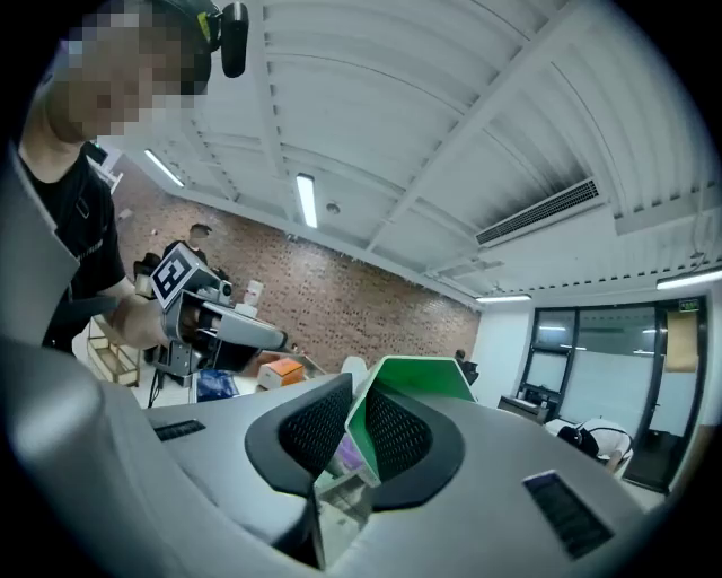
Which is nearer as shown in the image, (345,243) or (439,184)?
(439,184)

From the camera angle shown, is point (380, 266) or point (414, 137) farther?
point (380, 266)

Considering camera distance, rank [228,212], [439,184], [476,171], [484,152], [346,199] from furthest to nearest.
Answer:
[228,212] → [346,199] → [439,184] → [476,171] → [484,152]

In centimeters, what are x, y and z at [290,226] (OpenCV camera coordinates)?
(-176.0, -174.7, 432.0)

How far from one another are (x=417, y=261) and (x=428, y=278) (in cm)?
74.7

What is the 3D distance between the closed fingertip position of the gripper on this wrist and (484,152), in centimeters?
228.3

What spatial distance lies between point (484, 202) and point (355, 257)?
3.189 metres

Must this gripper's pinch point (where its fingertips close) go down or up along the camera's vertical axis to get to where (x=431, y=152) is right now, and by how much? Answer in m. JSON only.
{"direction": "up", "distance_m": 1.669}

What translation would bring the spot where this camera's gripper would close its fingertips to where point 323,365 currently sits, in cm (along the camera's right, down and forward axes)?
(-77.4, 179.3, 384.2)

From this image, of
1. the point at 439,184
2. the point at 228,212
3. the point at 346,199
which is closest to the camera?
the point at 439,184

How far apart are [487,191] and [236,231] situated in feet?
18.486

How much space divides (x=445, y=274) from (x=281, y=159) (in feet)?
14.431

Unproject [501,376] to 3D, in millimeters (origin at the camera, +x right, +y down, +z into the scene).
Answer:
(4112, 2422, 3590)

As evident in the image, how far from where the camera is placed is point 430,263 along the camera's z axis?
4.109 metres

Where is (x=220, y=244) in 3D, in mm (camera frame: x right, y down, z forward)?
(-3819, -1306, 4012)

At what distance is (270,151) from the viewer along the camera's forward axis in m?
2.008

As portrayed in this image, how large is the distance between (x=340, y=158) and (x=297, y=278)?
9.514 ft

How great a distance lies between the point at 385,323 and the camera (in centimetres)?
438.0

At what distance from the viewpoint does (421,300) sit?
15.323 feet

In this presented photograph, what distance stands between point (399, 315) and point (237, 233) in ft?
16.743

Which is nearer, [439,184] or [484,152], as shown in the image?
[484,152]

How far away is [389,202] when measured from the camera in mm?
2727

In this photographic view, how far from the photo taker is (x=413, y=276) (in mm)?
4644

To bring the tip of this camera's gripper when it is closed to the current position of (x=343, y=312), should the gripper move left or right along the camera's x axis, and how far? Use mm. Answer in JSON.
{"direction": "left", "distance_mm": 282}

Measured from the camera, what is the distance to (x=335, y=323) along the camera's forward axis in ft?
13.649

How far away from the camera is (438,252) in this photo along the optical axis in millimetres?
3498

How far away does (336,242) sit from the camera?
174.25 inches
